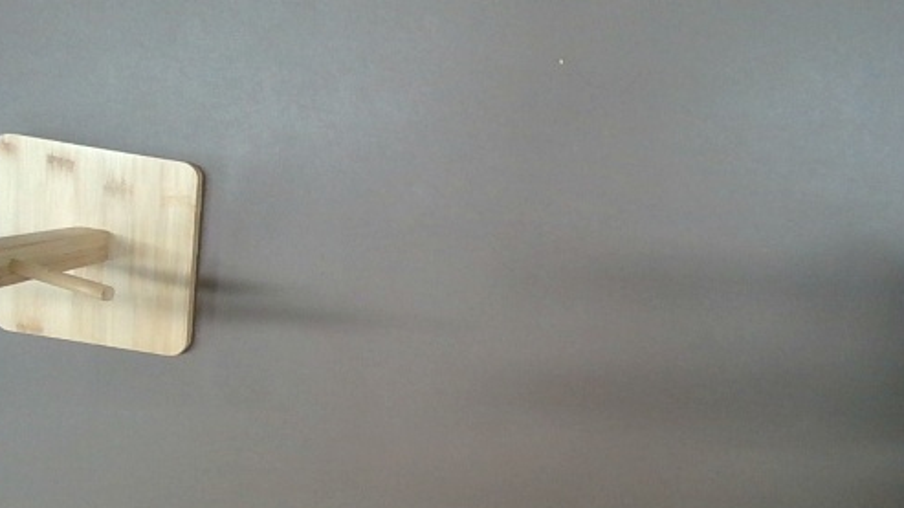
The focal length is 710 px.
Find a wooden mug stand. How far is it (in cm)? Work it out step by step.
Location: (112, 217)
Edges: (44, 140), (44, 334)
Size in the image = 334 - 140 = 194 px
Real size ≈ 15.7 cm
Depth = focal length * real size / size in the image = 710 * 15.7 / 194 = 57.5 cm
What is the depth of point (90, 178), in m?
0.560
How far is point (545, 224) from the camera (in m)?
0.583
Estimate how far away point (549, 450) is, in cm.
62.7
